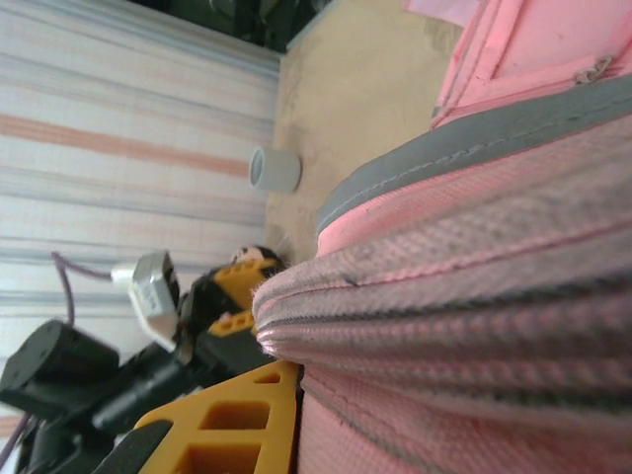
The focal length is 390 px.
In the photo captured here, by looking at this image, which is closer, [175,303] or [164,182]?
[175,303]

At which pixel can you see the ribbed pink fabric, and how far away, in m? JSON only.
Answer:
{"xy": [474, 285], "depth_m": 0.049}

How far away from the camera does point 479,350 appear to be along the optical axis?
4.8 cm

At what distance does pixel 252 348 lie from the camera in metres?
0.300

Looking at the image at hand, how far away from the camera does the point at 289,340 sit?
75mm

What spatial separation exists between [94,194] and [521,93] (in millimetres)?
726

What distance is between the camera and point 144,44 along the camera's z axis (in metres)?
0.756

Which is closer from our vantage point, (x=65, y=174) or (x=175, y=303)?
(x=175, y=303)

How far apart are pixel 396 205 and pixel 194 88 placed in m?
0.834

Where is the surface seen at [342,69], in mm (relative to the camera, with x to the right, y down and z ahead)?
(44, -256, 601)

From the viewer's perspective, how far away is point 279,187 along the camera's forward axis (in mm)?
687

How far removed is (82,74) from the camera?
0.710 metres

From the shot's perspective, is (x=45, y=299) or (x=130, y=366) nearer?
(x=130, y=366)

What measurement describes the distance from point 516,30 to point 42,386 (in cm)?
43.7

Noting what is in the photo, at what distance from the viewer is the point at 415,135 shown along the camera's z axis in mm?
436

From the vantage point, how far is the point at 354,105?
0.558 m

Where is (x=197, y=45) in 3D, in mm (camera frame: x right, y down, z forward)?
(-242, -391, 800)

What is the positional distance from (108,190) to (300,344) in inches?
30.70
